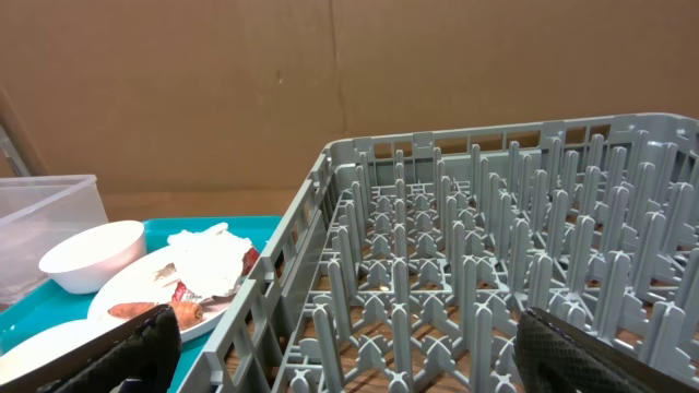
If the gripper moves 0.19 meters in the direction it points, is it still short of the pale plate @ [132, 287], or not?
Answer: yes
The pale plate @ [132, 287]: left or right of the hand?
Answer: From what I can see, left.
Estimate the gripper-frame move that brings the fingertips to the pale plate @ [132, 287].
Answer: Move 0.264 meters to the left, 0.212 meters down and 0.271 meters forward.
